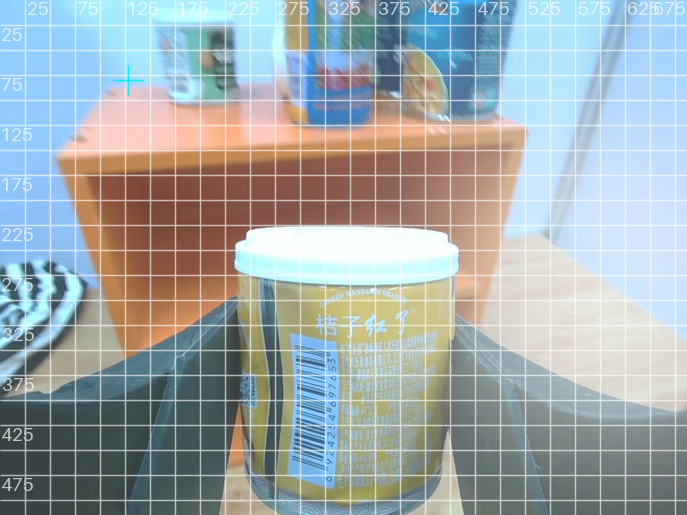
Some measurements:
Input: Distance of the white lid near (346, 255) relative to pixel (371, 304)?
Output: 1.3 cm
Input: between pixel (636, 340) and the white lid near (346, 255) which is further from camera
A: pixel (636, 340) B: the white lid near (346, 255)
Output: A
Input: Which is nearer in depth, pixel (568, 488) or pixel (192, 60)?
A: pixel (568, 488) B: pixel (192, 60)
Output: A
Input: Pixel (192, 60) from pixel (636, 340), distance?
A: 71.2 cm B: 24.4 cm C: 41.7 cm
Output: A
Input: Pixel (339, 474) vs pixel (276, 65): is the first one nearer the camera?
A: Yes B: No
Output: A
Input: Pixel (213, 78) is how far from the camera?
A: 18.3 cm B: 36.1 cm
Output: B
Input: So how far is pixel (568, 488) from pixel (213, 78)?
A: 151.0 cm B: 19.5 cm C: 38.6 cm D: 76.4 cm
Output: C
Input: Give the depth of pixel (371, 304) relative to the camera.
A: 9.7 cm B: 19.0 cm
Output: A
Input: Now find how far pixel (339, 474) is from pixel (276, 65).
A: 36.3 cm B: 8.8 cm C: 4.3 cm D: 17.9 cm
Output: A
